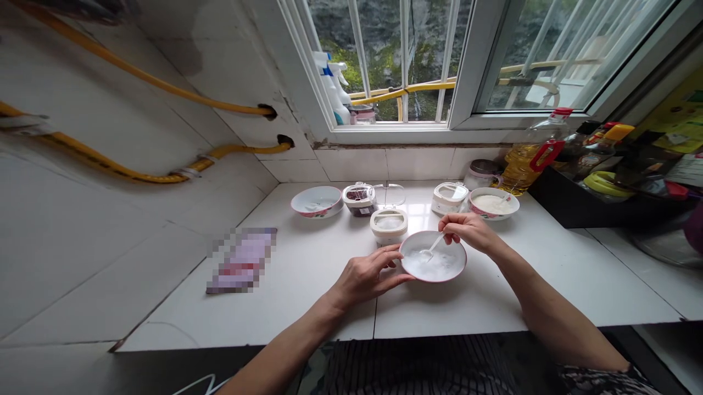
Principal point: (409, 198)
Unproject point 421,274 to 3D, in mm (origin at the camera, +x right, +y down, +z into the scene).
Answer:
(21, 181, 308)

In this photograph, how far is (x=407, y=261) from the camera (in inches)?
13.39

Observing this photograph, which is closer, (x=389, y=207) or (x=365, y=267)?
(x=365, y=267)

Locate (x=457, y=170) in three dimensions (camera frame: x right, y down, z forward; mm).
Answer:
(157, -121, 559)

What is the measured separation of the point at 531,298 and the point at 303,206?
1.718 feet

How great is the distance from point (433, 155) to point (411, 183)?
13.2 centimetres

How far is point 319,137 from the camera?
467 mm

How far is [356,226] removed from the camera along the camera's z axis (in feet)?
1.388

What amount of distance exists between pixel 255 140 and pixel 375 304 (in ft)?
1.902

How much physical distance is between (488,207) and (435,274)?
0.777ft

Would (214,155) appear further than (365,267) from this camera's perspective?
Yes

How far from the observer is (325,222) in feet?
1.454

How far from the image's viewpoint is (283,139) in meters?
0.450

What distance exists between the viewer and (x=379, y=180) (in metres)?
0.581

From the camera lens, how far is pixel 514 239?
1.362ft

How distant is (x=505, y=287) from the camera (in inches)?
12.42

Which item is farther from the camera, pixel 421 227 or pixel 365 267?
pixel 421 227

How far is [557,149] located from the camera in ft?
1.294

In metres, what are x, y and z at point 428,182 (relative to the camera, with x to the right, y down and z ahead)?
(0.062, -0.071, 0.559)

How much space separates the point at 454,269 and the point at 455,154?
40.1 cm

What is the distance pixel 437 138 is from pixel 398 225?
13.59 inches
